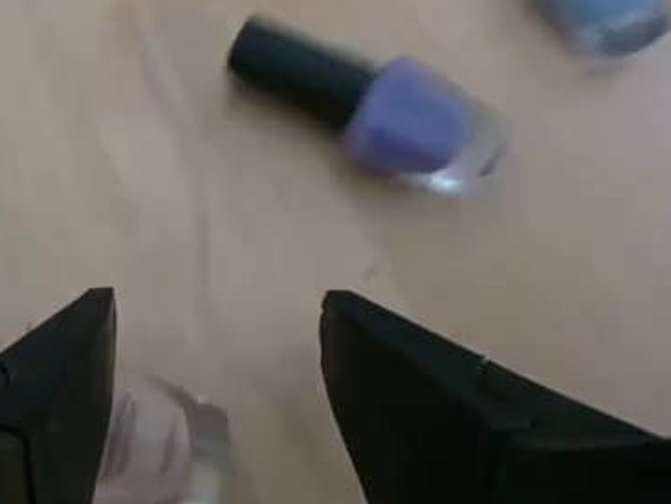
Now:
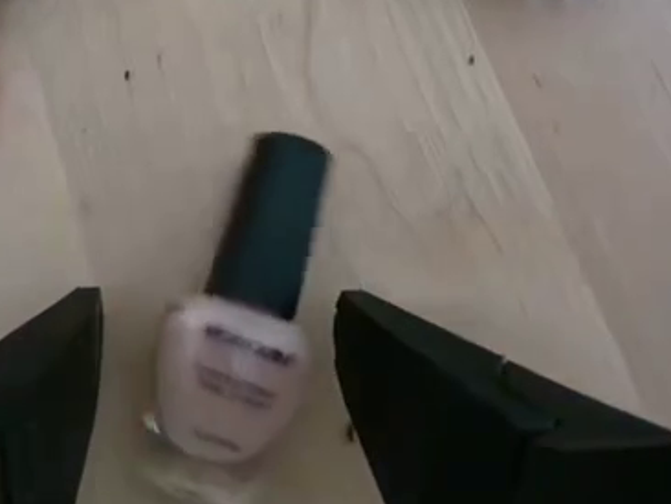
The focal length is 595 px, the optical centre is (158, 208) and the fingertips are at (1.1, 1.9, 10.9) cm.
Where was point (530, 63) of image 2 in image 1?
[427, 260]
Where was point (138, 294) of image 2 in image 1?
out of view
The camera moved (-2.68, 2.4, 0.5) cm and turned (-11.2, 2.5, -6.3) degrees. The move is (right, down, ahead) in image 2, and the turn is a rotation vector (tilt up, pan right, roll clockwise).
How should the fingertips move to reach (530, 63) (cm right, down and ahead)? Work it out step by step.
Same point in image 1: (427, 260)
Lens distortion: small
Corrected for the turn = (427, 260) rotated by (11.2, -2.5, 6.3) degrees = (395, 171)
Disparity in x = 395 − 530 = -135 px
Pixels from centre = 395 − 158 = 237 px
Depth = (focal length × move right − pixels from centre × move ahead) ÷ disparity = (595 × (-2.68) − 237 × 0.5) ÷ (-135) = (-1594.6 − 118.5) ÷ (-135) = -1713.1 ÷ (-135) = 12.7 cm
Right of the camera = (x − centre x) × depth ÷ focal length = (530 − 158) × 12.7 ÷ 595 = 7.9 cm
Down from the camera = (y − centre y) × depth ÷ focal length = (63 − 208) × 12.7 ÷ 595 = -3.1 cm
From the fingertips = (right, down, depth) − fingertips = (7.9, -3.1, 12.7) − (1.1, 1.9, 10.9) = (6.8, -5.0, 1.8) cm
Between the fingers? no
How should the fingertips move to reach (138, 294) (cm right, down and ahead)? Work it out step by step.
Same point in image 1: out of view, so can't triangulate
Depth by eye ≈ 10.9 cm
Right of the camera = (x − centre x) × depth ÷ focal length = (138 − 158) × 10.9 ÷ 595 = -0.4 cm
Down from the camera = (y − centre y) × depth ÷ focal length = (294 − 208) × 10.9 ÷ 595 = 1.6 cm
From the fingertips = (right, down, depth) − fingertips = (-0.4, 1.6, 10.9) − (1.1, 1.9, 10.9) = (-1.5, -0.3, 0.0) cm
Between the fingers? yes
